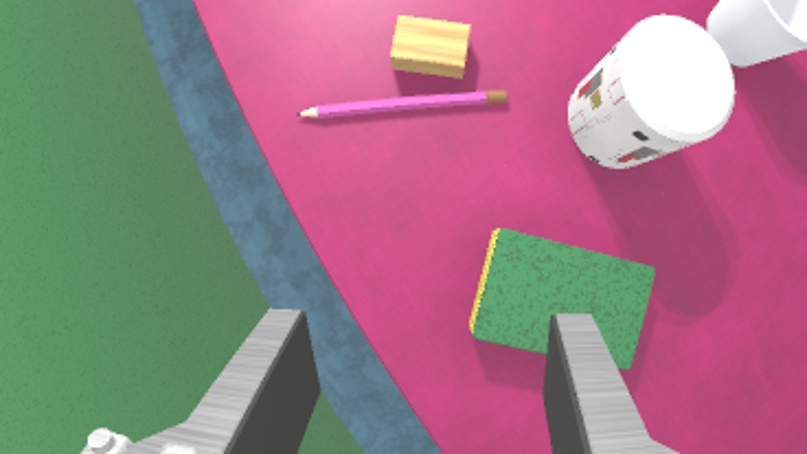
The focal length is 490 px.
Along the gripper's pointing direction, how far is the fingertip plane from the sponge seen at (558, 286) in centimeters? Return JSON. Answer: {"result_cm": 18.1}
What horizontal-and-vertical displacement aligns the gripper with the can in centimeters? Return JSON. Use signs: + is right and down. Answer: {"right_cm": 10.3, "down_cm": -4.1}
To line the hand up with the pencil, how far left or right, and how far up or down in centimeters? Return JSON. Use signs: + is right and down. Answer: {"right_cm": -3.6, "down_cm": -2.2}
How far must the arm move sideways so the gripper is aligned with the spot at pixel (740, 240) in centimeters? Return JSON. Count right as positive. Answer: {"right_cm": 22.4}
